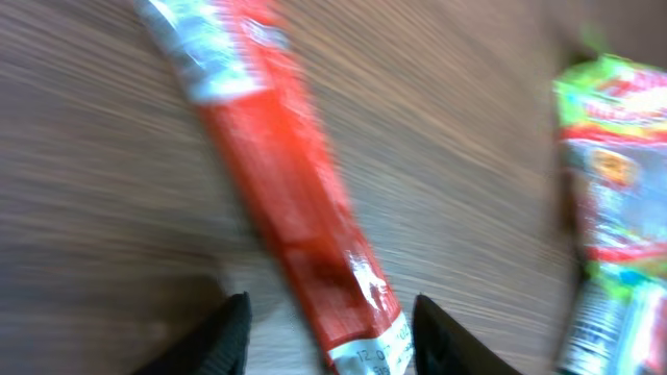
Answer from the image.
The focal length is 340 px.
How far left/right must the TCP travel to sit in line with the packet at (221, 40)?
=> For the packet at (221, 40): 2.7 cm left.
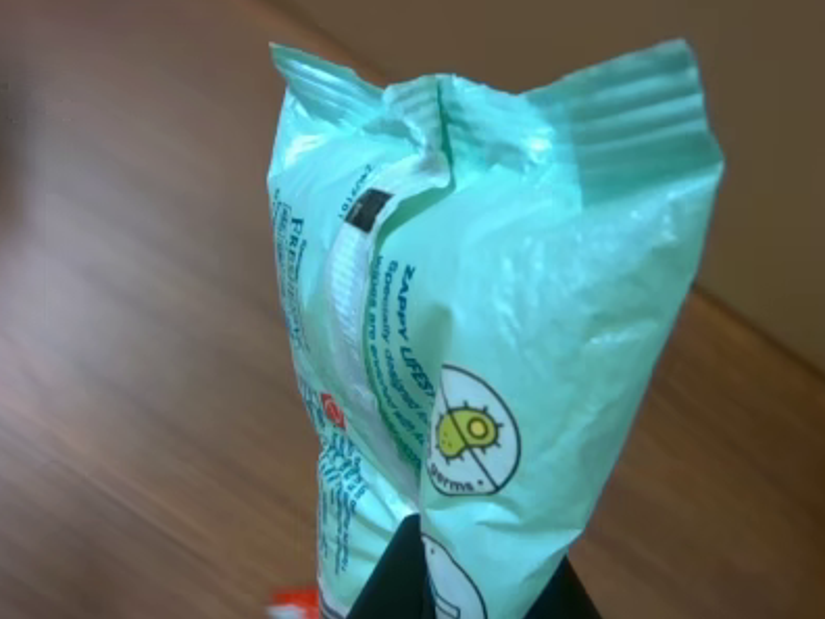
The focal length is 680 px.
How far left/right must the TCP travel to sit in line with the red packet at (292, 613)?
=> For the red packet at (292, 613): 12.0 cm left.
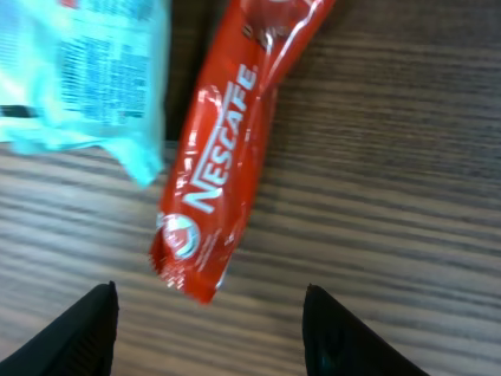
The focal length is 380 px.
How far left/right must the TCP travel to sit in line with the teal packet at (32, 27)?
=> For the teal packet at (32, 27): 4.6 cm left.
